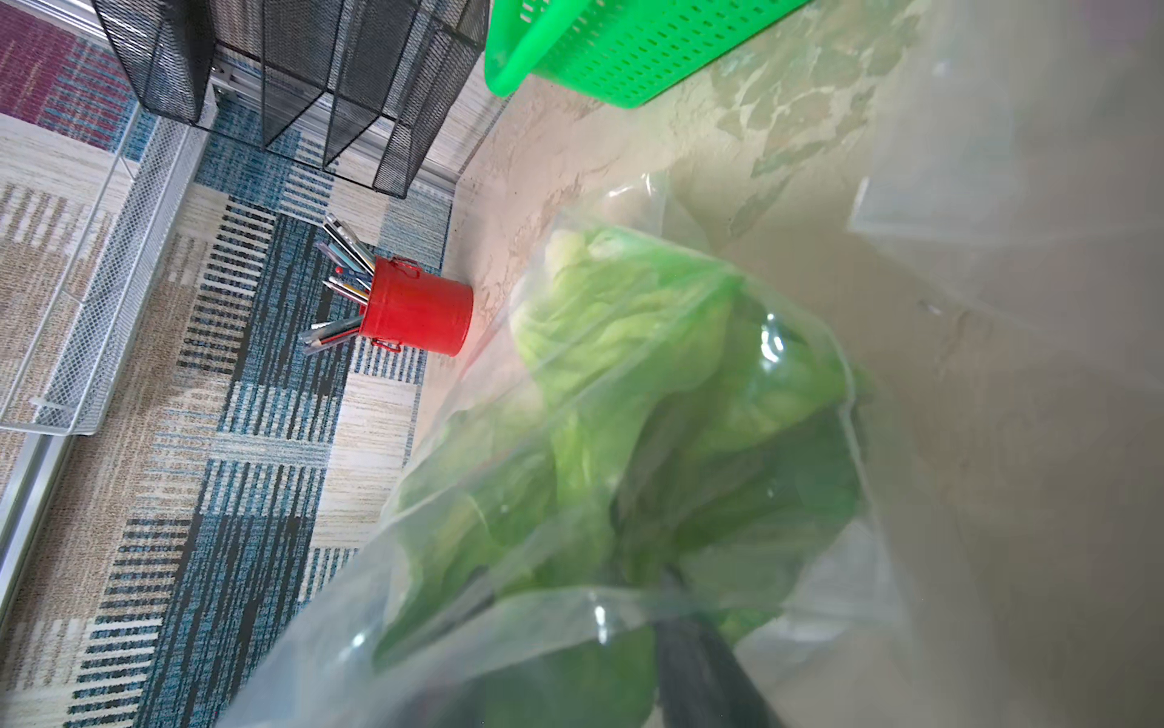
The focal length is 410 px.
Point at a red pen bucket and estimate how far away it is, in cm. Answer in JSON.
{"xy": [418, 312], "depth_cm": 48.1}
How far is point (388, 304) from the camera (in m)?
0.46
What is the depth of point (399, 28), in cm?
52.0
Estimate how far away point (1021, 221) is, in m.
0.12
